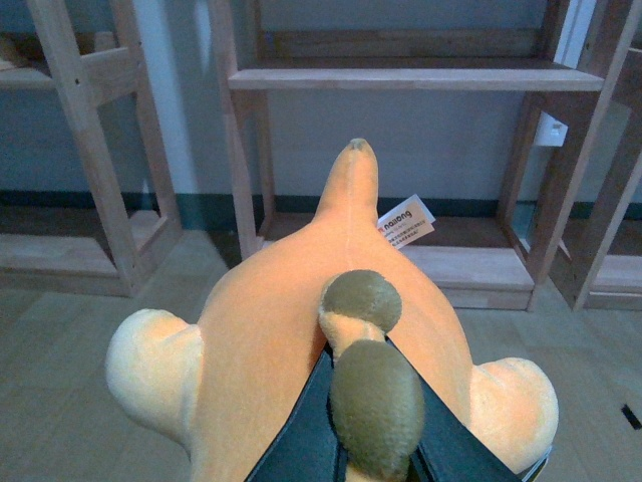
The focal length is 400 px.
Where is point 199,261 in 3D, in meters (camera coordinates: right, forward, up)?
(-0.320, 1.045, -0.044)

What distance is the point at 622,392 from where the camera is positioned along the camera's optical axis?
0.72 m

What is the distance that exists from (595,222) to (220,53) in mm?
842

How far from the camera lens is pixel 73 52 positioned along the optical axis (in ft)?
2.34

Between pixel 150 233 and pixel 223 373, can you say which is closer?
pixel 223 373

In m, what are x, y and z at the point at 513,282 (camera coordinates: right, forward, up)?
(0.430, 0.891, -0.085)

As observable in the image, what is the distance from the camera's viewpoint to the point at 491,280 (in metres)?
0.89

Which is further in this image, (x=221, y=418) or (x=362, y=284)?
(x=221, y=418)

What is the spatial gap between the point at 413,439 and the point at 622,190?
0.93 metres

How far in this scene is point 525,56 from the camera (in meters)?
0.90

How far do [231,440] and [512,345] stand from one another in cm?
82.0

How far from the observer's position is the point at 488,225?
1.10m

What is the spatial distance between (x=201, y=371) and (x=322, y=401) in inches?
3.03

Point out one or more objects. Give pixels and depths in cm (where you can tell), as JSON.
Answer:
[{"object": "plank floor", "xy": [81, 341], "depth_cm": 81.3}, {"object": "white tag", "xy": [407, 222]}, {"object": "plush toy", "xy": [302, 331], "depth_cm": 11.4}]

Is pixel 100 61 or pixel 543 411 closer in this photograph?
pixel 543 411

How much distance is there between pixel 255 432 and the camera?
0.10 metres

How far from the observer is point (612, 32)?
0.64 m

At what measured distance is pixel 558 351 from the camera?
0.79 m
